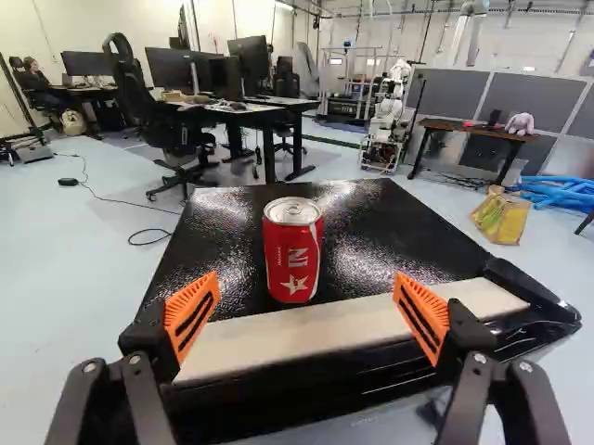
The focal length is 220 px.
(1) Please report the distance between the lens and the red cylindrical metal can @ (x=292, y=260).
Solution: 0.211m
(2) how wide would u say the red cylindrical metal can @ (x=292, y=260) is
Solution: 0.056m
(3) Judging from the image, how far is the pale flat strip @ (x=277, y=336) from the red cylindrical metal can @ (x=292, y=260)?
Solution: 0.075m
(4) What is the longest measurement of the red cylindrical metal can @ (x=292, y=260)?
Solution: 0.115m
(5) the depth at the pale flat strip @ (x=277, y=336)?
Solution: 0.213m
